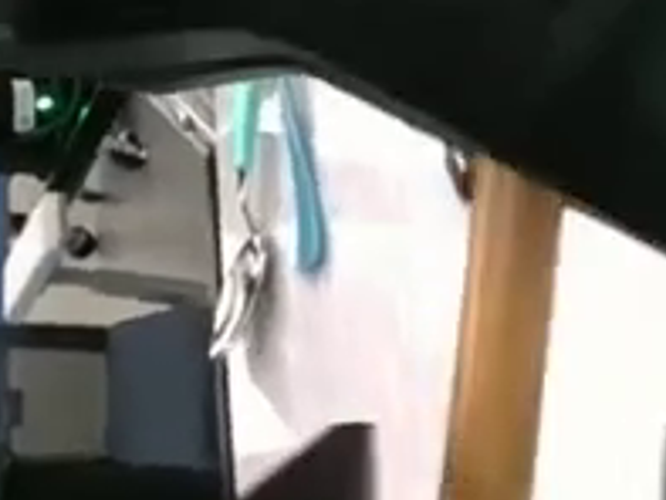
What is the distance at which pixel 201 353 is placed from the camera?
1.437 meters

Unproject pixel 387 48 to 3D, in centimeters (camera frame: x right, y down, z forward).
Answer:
(0.4, -1.5, 8.1)

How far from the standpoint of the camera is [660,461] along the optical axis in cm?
25.3

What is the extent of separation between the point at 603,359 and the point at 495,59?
0.206 meters

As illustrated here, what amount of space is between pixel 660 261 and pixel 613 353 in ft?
0.089

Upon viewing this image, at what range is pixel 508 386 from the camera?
0.305 ft

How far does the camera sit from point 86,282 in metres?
1.632

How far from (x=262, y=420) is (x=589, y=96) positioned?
39.2 centimetres

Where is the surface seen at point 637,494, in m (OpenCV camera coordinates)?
(0.074, 0.060, 0.258)

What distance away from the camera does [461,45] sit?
0.081 metres

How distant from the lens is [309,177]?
443mm

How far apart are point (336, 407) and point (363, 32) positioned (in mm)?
332

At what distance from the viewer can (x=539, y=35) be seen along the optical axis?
81 mm

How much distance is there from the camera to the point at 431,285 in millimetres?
354

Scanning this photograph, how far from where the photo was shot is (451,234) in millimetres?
347

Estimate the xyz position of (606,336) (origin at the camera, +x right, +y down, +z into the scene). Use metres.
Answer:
(0.070, 0.022, 0.275)
